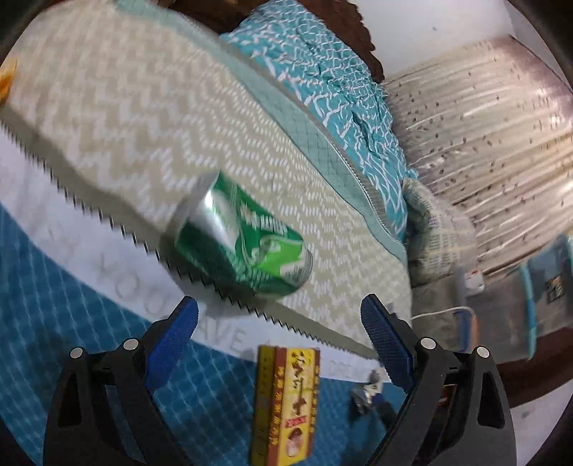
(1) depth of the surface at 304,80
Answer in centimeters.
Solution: Roughly 63.1cm
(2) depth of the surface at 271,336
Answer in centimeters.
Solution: Roughly 19.0cm
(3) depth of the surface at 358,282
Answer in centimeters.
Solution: Roughly 35.3cm
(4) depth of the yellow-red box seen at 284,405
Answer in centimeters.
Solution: Roughly 14.3cm
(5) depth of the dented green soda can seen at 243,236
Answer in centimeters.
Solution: Roughly 13.5cm
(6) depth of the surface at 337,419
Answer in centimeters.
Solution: Roughly 20.9cm
